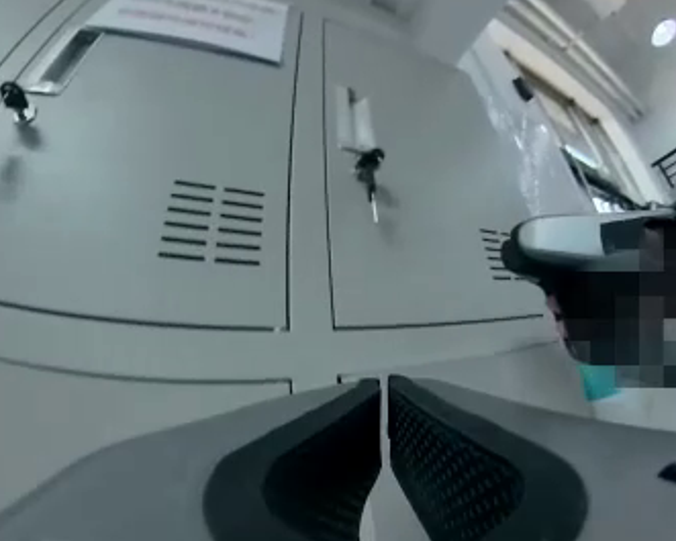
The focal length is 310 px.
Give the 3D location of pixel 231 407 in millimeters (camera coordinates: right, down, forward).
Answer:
(-61, 78, 171)

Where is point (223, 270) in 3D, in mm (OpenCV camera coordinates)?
(-74, 1, 198)

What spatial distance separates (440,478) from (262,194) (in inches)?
8.14

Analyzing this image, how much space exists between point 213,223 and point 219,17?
0.269 meters

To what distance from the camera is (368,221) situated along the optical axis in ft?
0.839

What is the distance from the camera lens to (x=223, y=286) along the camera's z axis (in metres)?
0.194

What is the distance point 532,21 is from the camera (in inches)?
105.12

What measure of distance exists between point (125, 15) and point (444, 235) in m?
0.408

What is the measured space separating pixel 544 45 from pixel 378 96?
4.663m

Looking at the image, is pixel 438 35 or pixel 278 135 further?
pixel 438 35

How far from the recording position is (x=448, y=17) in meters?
0.973

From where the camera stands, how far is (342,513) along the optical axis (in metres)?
0.087

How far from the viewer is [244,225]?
21.4cm

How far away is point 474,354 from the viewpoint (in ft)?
0.800

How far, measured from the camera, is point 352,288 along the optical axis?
0.227 m

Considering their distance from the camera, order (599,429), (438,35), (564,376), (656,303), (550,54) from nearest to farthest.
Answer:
1. (599,429)
2. (656,303)
3. (564,376)
4. (438,35)
5. (550,54)

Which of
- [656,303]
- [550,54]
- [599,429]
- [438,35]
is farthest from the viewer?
[550,54]

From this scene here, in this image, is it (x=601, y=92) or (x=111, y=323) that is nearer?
(x=111, y=323)

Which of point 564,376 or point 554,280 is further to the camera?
point 564,376

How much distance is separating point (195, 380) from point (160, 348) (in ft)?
0.088

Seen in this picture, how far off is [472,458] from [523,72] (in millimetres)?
4838

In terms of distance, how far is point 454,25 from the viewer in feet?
3.306

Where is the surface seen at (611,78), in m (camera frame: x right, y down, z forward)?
(4.378, -3.000, 3.240)
